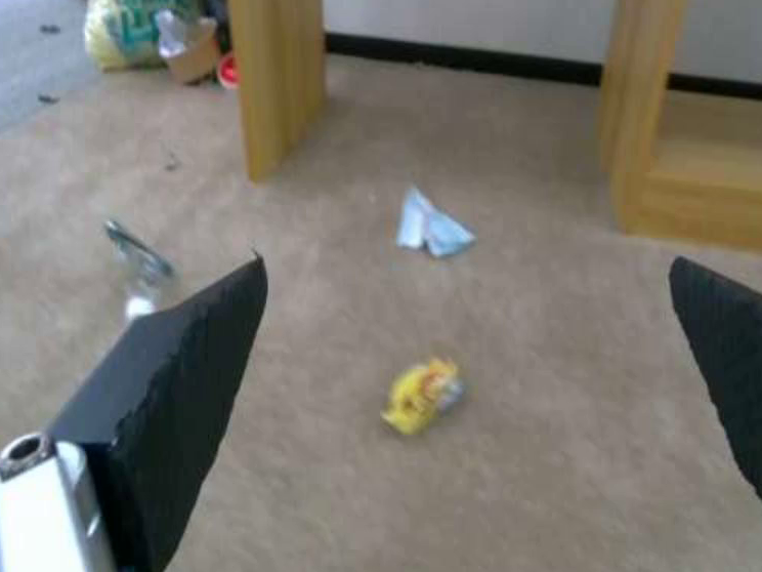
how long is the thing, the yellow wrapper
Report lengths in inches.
4.2 inches
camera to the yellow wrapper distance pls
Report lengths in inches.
22.4 inches
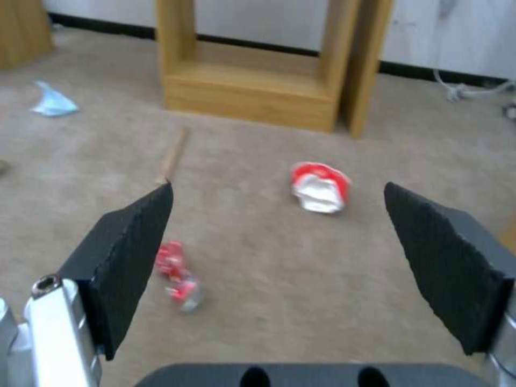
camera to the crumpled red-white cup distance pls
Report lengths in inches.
24.9 inches
